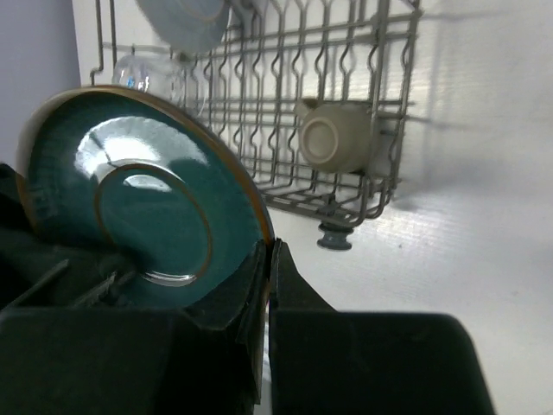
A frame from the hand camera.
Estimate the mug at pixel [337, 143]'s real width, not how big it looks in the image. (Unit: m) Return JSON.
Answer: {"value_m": 0.063}
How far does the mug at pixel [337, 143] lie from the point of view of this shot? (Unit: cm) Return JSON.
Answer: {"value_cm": 28.7}
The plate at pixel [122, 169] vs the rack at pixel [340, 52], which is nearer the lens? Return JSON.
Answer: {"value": "plate"}
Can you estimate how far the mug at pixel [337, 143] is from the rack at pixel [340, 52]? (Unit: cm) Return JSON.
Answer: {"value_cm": 11.3}
